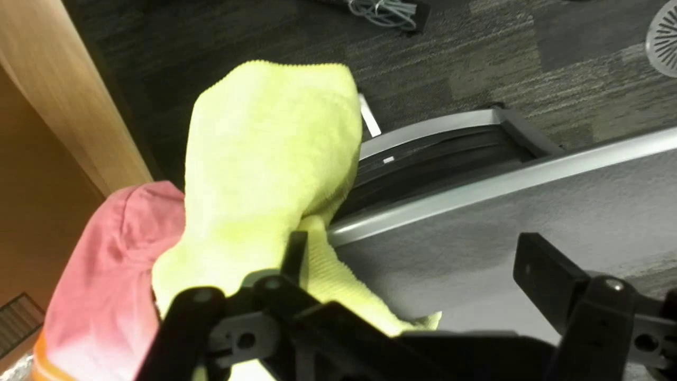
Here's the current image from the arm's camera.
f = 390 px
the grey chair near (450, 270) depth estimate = 182mm
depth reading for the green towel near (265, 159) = 172mm
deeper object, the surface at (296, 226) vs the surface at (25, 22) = the surface at (25, 22)
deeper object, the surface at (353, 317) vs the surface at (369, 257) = the surface at (369, 257)
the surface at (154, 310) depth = 206mm
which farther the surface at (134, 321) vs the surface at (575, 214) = the surface at (134, 321)
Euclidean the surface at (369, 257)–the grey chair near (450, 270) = 39mm
